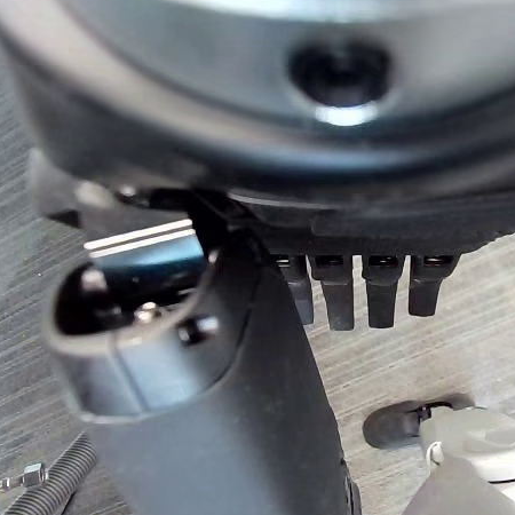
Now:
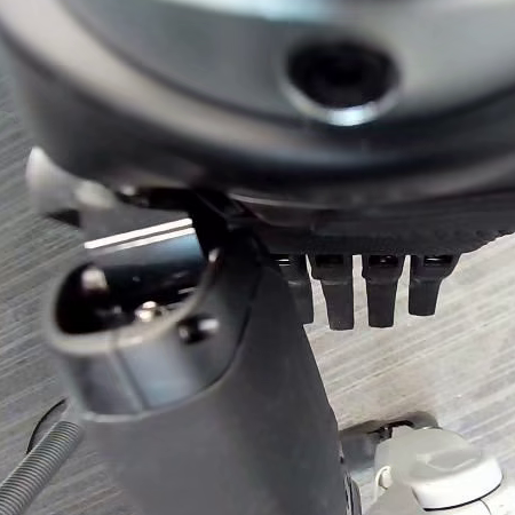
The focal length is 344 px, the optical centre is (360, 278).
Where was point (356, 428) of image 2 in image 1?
[394, 407]
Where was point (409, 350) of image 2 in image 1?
[448, 333]
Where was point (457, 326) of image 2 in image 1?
[498, 310]
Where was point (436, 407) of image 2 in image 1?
[474, 391]
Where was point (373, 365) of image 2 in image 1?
[411, 346]
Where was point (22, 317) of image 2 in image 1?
hidden
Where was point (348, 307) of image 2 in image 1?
on the gripper
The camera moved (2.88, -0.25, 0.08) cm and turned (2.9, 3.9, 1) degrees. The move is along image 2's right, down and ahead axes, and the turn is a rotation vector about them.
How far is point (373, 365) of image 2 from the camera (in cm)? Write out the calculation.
Same point in image 1: (411, 346)
Lens distortion: small
Corrected for the turn = (411, 346) rotated by (-2.9, -3.9, -1) degrees = (389, 363)
Disparity in x = 389 - 373 = 16 px
Pixels from centre = 389 - 360 = 29 px
Depth = (focal length * move right - pixels from centre * move ahead) / disparity = (344 * 2.88 - 29 * 0.08) / 16 = (990.72 - 2.32) / 16 = 988.4 / 16 = 61.8 cm
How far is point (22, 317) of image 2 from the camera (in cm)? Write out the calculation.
Same point in image 1: hidden, so can't triangulate
Depth ~ 79.1 cm
